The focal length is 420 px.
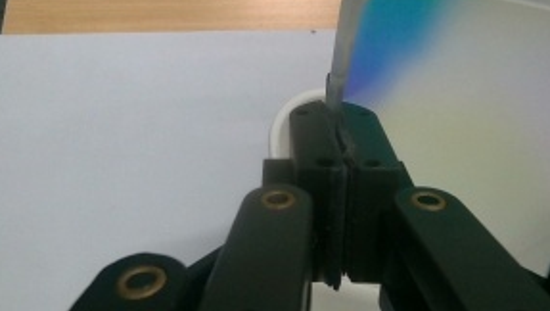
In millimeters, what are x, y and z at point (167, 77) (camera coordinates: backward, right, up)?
(-252, -63, 46)

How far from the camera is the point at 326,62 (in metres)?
0.27

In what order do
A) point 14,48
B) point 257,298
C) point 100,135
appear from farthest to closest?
point 14,48, point 100,135, point 257,298

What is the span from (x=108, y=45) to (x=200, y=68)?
0.06 m

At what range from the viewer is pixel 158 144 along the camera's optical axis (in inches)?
9.12

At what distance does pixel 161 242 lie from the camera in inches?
8.17

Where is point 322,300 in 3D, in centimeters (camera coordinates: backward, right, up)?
(-19.8, 2.3, -7.0)

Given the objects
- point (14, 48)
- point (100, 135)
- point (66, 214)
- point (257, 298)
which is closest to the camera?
point (257, 298)

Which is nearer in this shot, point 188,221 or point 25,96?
point 188,221

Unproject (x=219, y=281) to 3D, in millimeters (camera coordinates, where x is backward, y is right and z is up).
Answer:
(-61, -8, -18)

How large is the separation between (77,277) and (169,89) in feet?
0.37

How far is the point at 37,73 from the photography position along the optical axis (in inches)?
9.68

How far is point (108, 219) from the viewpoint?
0.692ft

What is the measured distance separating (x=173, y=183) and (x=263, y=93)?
0.08 metres

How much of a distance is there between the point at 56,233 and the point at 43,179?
30 millimetres

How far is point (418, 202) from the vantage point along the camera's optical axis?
0.257ft

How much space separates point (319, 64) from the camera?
26.6 cm

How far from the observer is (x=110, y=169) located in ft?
0.73

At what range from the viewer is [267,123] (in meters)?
0.24

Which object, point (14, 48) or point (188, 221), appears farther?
point (14, 48)

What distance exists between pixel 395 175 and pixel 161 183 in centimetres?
16.0

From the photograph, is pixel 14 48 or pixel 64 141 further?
pixel 14 48
